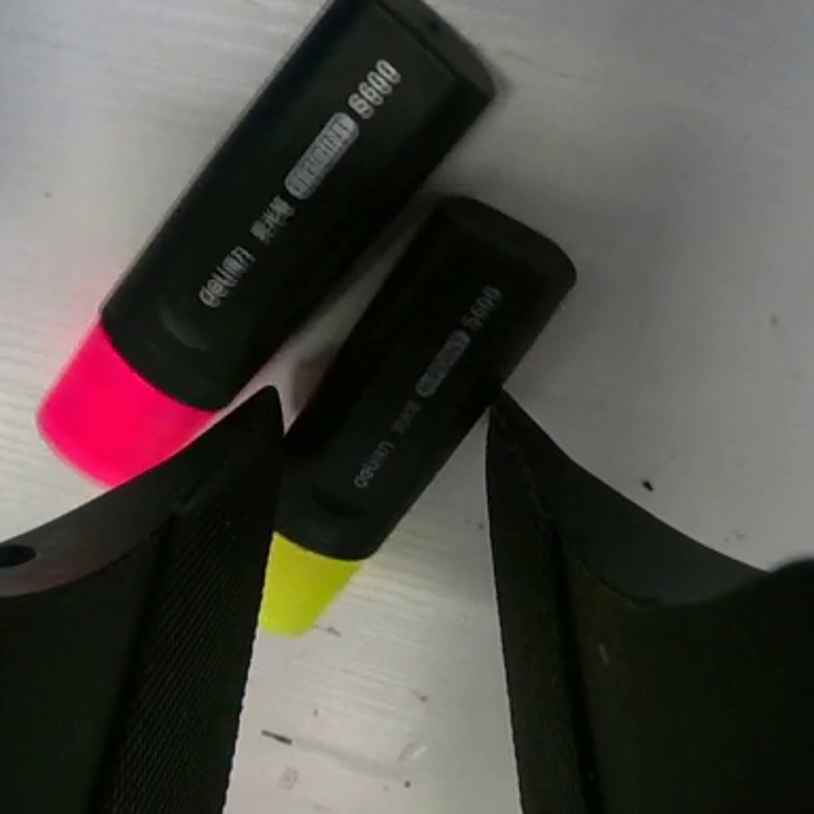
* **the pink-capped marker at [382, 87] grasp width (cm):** 2.5
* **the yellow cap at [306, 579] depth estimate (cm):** 15.4
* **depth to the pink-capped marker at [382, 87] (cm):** 10.8
